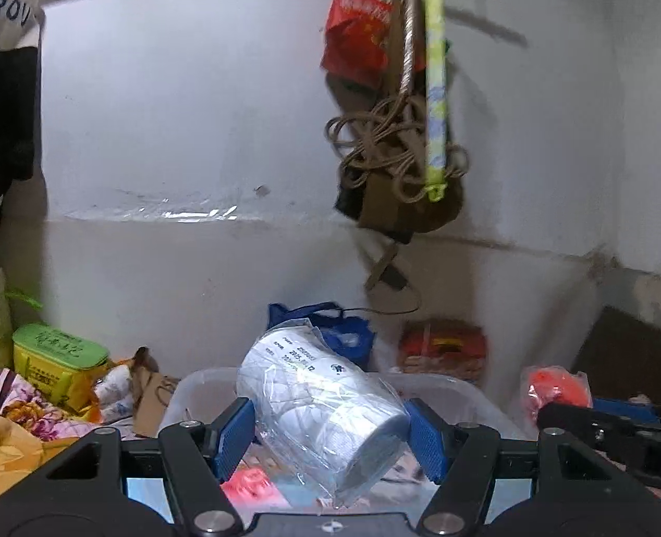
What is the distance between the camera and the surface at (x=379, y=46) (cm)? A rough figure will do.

76

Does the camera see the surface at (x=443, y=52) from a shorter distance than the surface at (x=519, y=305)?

yes

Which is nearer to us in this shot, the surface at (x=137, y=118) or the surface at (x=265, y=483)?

surface at (x=265, y=483)

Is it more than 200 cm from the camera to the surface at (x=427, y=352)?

no

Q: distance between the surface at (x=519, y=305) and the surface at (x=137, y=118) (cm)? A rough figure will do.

123

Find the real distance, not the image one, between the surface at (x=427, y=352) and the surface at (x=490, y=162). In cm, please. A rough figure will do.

58

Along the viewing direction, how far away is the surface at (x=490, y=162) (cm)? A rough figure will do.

103

